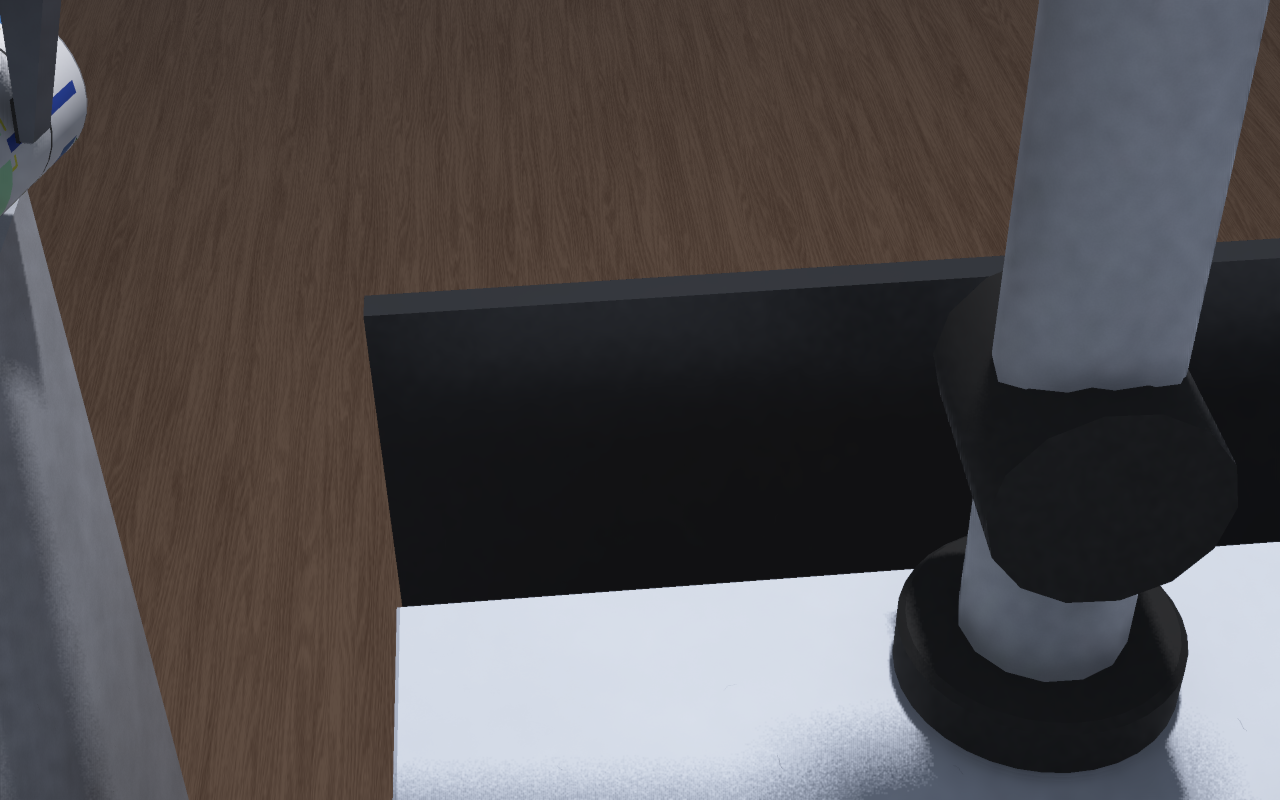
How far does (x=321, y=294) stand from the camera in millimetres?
2466

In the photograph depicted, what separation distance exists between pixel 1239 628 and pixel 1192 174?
33.6 centimetres

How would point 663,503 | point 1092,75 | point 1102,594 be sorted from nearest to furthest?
point 1092,75 → point 1102,594 → point 663,503

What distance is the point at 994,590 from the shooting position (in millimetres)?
830

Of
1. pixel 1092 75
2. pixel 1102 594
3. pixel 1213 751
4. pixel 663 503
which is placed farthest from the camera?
pixel 663 503

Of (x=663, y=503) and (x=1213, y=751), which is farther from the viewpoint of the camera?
(x=663, y=503)

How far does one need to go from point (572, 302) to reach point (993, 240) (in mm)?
1677

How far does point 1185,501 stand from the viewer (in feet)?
2.469

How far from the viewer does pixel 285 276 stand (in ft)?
8.211

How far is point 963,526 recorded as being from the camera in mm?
1113

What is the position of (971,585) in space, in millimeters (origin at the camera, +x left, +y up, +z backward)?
(-160, -90, -849)

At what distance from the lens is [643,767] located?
851 millimetres

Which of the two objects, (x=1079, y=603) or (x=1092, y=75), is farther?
(x=1079, y=603)

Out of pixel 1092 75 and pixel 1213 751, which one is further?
pixel 1213 751

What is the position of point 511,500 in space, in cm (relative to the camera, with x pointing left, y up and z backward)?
(7.8, -6.1, -106.5)

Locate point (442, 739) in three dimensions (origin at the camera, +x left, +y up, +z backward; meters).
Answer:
(0.097, -0.167, -0.867)

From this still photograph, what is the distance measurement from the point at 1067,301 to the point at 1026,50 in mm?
2418

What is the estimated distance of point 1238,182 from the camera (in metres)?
2.671

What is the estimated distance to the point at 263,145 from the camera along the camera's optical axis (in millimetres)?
2794

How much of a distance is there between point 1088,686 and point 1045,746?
0.037 metres

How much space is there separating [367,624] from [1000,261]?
112.9cm

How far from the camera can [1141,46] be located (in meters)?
0.640

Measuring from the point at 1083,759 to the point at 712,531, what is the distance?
0.321 meters
